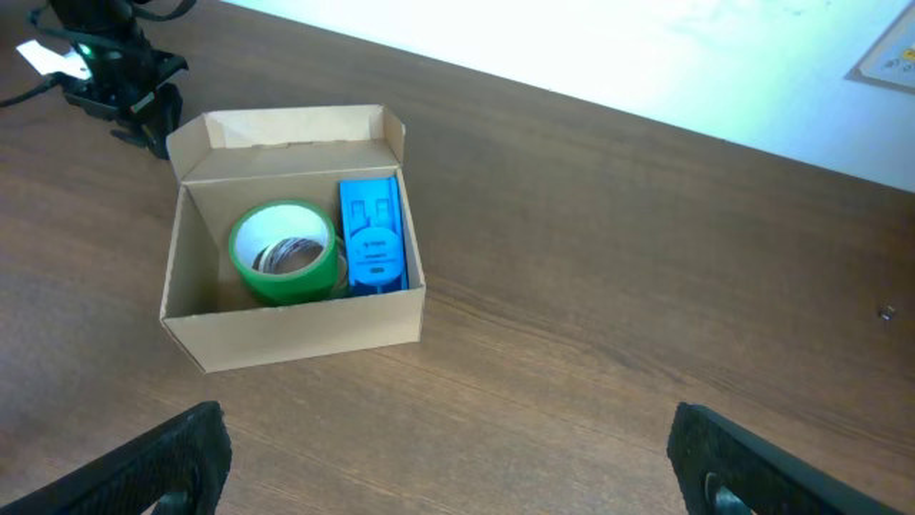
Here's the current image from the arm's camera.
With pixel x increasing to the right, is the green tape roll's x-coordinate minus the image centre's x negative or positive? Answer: Negative
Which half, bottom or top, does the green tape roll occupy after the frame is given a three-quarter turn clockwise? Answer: Bottom
